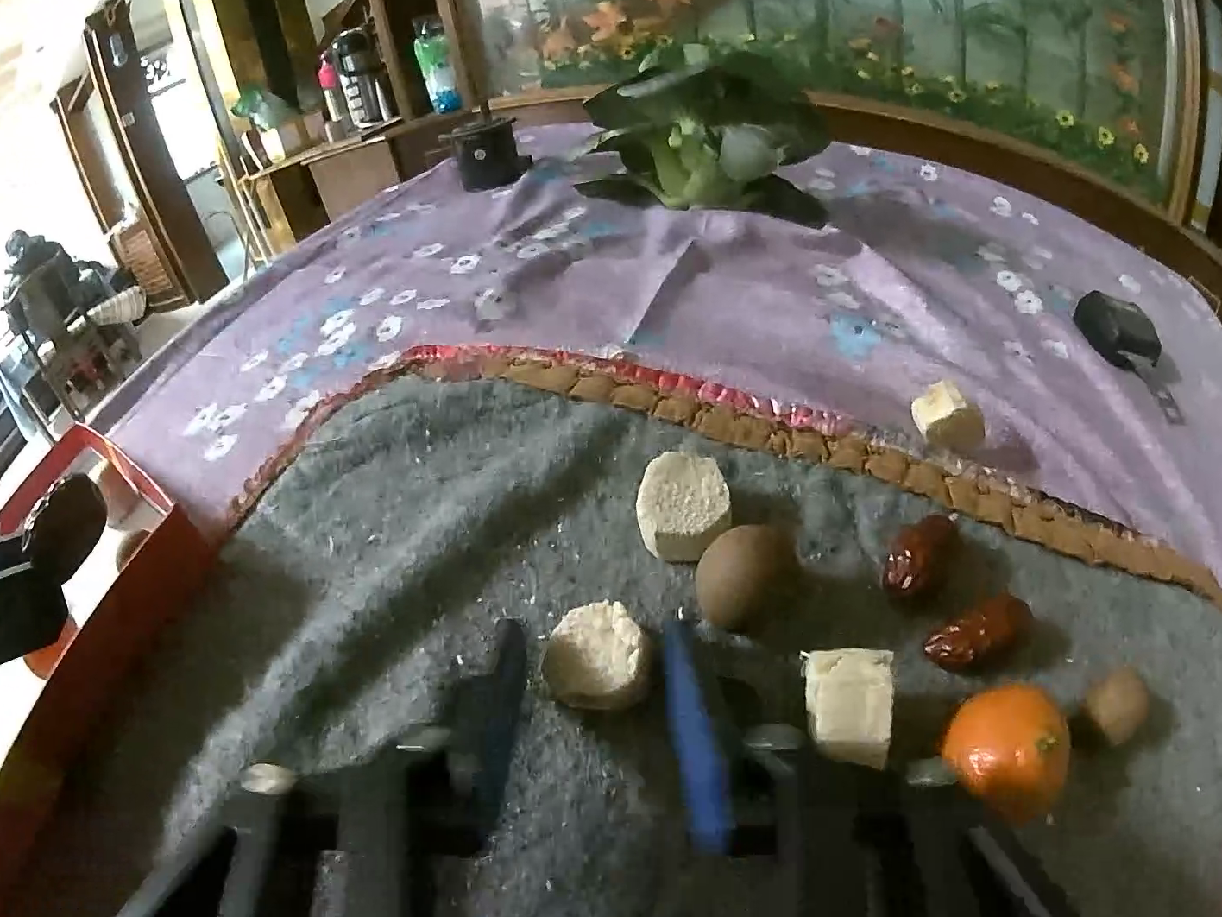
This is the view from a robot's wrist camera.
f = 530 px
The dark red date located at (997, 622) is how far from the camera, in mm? ~101 mm
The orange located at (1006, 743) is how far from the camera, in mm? ~71 mm
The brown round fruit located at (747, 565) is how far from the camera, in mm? ~115 mm
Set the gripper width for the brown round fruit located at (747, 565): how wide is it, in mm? ~27 mm
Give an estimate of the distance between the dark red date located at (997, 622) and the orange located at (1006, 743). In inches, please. ~1.6 in
